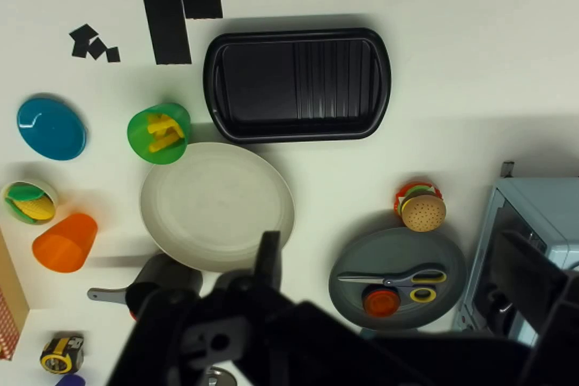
Prompt: In pixel coordinates, is x of the toy burger minus x of the orange cup at pixel x=67, y=243 positive or negative?
Response: Positive

Prompt: To put the dark pot at pixel x=171, y=273 at the image centre by sliding the object itself, should it move left or right?
Response: Right

Prompt: If a cursor that belongs on the toy burger sat on the orange cup at pixel x=67, y=243 instead, which way would it be off, right or left?
Response: Left

